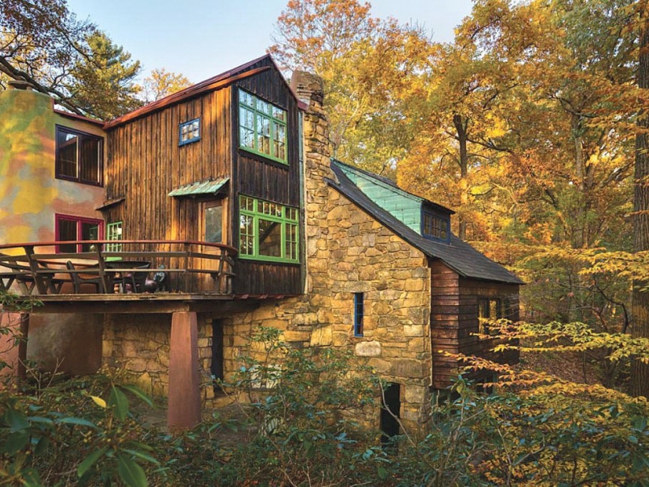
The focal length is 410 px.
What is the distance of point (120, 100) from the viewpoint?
18.7 m

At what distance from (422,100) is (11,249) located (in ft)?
52.8

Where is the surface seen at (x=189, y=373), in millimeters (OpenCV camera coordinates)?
(-2346, 2253, 7013)

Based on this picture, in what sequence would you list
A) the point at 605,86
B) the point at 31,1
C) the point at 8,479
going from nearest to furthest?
the point at 8,479, the point at 605,86, the point at 31,1

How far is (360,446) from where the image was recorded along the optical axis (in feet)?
19.7

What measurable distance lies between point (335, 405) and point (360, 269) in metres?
4.77

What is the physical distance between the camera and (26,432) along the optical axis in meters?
1.44

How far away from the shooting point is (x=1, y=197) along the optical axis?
9151 millimetres

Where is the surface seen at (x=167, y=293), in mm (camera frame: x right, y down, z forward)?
(-2731, 867, 7001)

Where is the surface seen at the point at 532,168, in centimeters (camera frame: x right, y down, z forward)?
(844, -304, 1698)

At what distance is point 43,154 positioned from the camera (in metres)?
9.42

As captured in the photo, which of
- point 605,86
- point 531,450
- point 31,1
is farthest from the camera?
point 31,1

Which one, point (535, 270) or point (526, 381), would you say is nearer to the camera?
point (526, 381)

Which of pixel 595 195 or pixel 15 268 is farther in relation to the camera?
pixel 595 195

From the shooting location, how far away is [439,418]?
946cm

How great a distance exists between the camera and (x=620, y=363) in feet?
38.3

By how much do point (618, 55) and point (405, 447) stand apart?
13268mm

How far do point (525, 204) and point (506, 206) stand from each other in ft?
6.84

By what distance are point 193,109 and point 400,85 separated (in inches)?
536

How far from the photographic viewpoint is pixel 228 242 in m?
8.29

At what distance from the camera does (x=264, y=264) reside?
9.24m

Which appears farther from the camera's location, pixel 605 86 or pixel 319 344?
pixel 319 344

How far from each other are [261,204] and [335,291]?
121 inches
